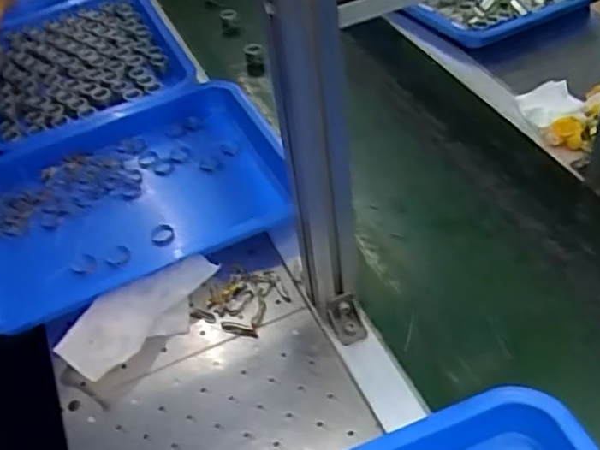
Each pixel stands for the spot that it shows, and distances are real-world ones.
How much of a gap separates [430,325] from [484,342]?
0.166ft

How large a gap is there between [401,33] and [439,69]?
108mm

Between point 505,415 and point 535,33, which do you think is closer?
point 505,415

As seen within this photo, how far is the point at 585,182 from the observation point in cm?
73.2

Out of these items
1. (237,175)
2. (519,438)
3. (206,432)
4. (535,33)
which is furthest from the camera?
(535,33)

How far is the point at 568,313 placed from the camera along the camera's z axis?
0.615 metres

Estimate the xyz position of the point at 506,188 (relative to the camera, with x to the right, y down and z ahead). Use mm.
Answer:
(223, -39, 734)

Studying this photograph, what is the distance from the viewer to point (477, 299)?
0.636 meters

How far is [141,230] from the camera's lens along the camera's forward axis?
763mm

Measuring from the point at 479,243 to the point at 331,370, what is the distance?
20.6 centimetres

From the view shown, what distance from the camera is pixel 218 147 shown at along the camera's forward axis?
839 millimetres

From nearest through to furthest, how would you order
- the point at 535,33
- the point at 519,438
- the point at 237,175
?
1. the point at 519,438
2. the point at 237,175
3. the point at 535,33

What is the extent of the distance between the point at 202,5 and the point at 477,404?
2.953ft

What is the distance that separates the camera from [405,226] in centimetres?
71.6

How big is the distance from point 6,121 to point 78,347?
43.8cm

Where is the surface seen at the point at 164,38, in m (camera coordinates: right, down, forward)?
(-0.203, -0.280, 1.023)

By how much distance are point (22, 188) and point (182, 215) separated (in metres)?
0.211

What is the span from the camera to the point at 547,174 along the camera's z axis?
29.30 inches

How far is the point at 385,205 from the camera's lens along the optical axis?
734mm

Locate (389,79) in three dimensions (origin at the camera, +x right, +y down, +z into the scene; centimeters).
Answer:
(11.9, -19.3, 90.2)

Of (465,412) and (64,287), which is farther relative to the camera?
(64,287)

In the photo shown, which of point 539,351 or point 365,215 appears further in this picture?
point 365,215

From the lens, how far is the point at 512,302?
2.063 ft
